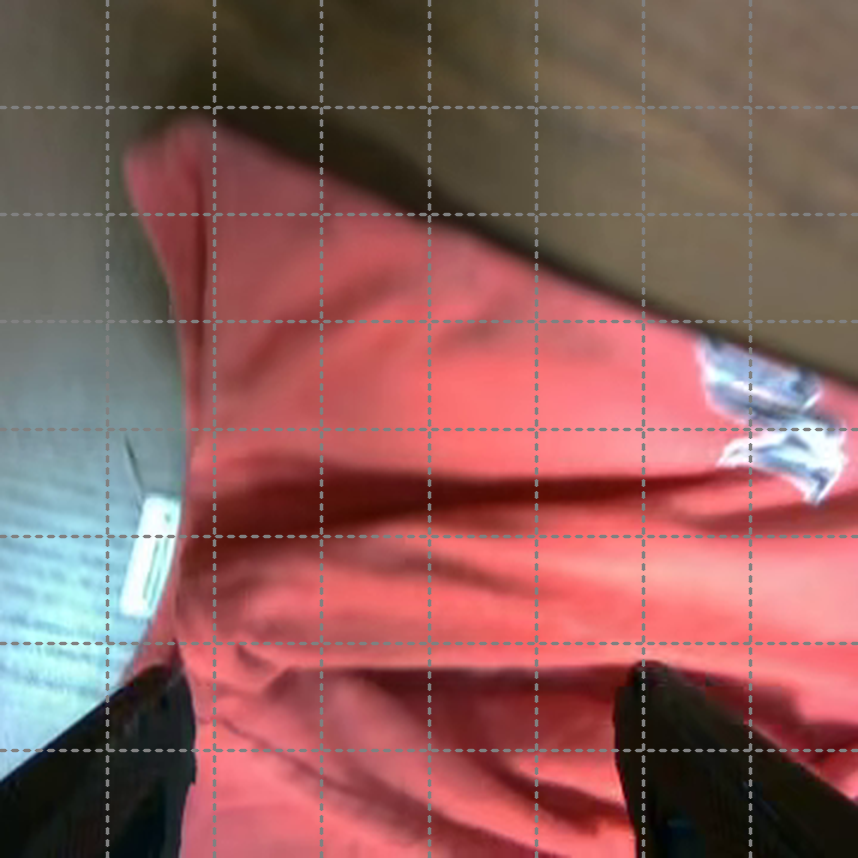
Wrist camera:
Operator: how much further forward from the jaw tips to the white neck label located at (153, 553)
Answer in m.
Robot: 0.098 meters
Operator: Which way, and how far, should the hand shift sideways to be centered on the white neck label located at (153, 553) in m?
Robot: 0.066 meters to the left
